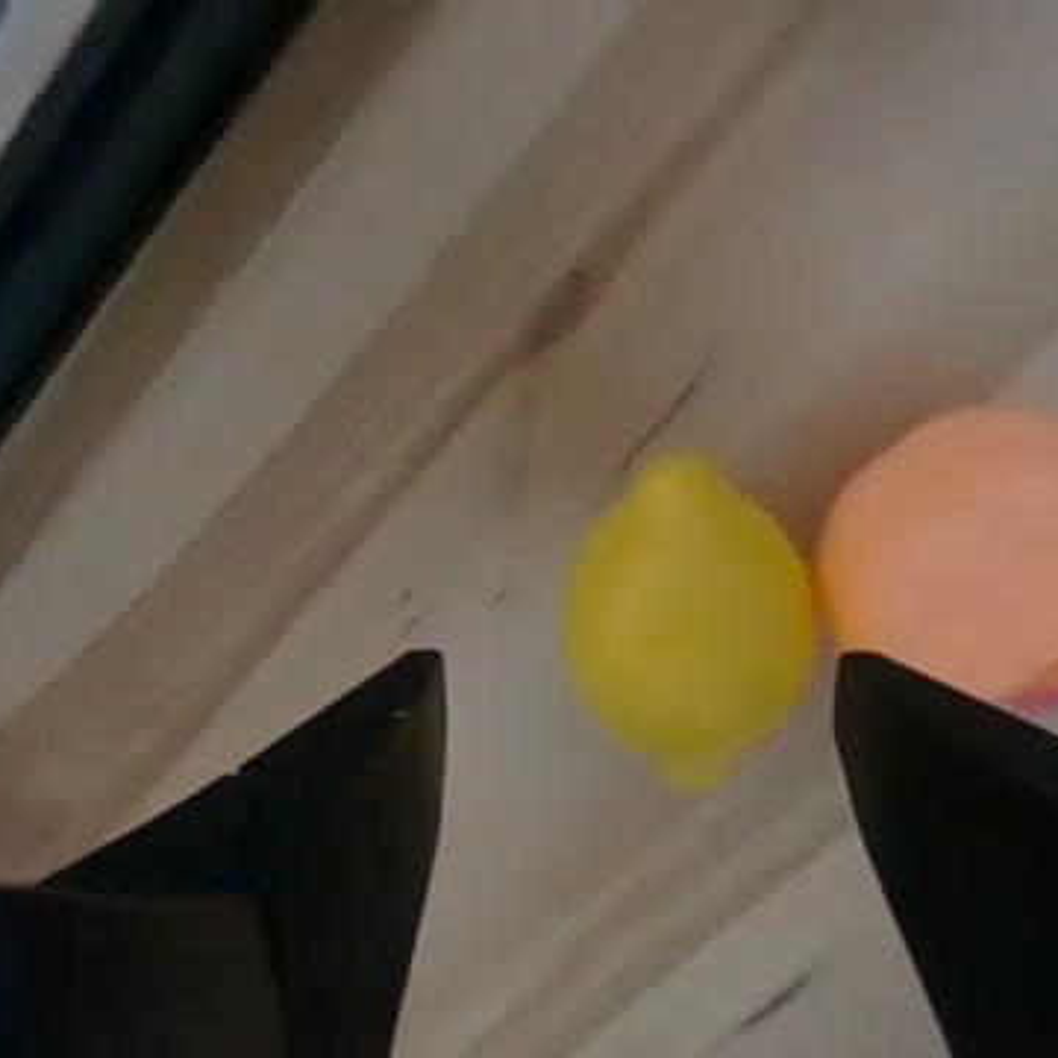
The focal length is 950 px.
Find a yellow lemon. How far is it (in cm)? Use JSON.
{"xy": [692, 586], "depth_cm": 14.6}
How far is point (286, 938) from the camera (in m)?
0.061
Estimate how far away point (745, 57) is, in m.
0.159
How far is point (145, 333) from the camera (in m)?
0.180
